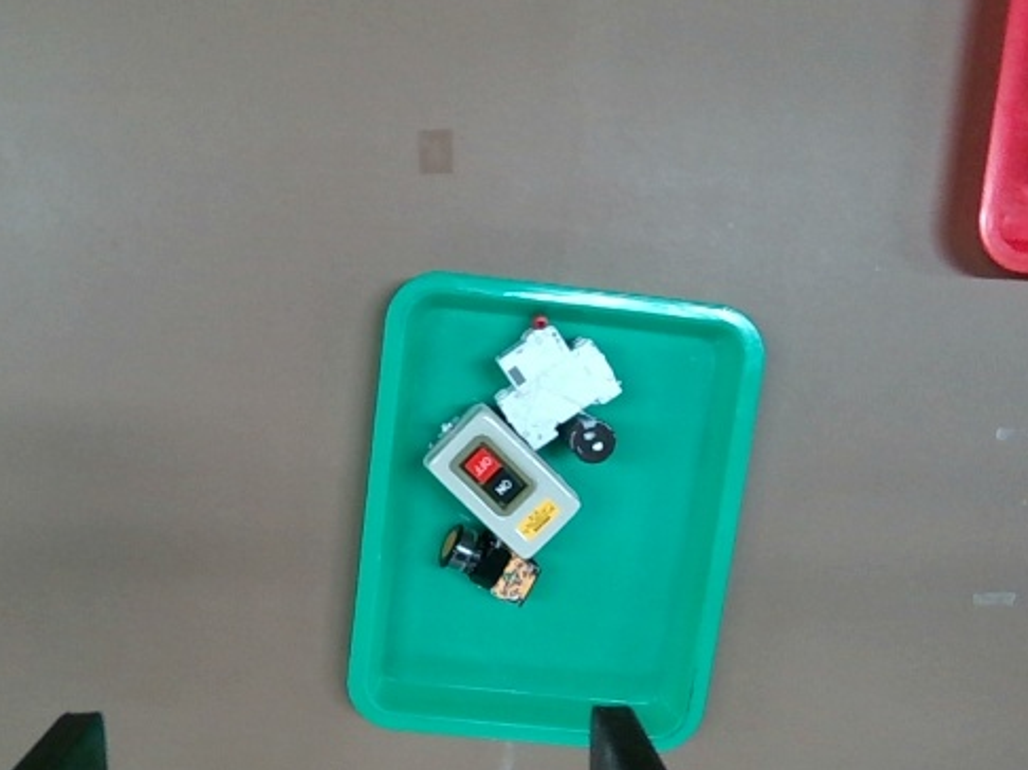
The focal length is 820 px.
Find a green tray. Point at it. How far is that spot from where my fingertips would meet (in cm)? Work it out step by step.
Where the fingertips would meet: pixel (352, 725), depth ≈ 16.4 cm
Green tray: pixel (616, 627), depth ≈ 61.7 cm
Ahead = object depth - fingertip depth = 61.7 - 16.4 = 45.3 cm
Right of the fingertips ≈ 17.0 cm
Down from the fingertips ≈ 9.8 cm
Total distance = √(ahead² + right² + down²) = √(45.3² + 17.0² + 9.8²) = 49.4 cm
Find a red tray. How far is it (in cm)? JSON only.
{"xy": [1024, 199], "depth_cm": 57.6}
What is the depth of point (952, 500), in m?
0.61
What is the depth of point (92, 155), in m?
0.56
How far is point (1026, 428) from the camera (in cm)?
60.3
